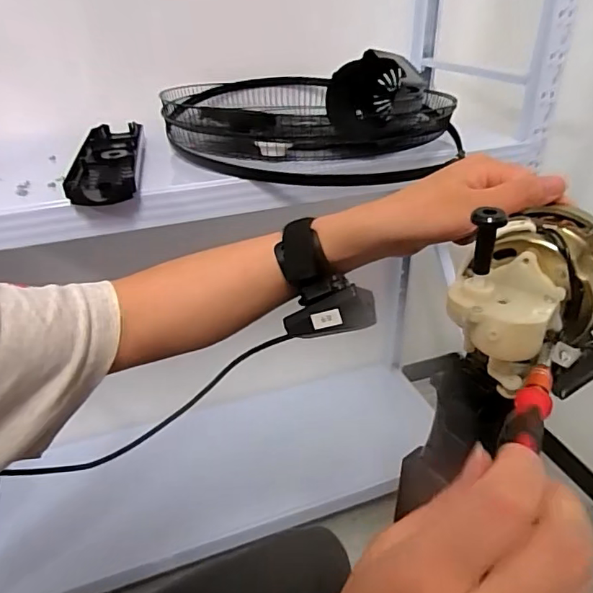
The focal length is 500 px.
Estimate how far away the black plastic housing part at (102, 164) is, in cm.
79.3
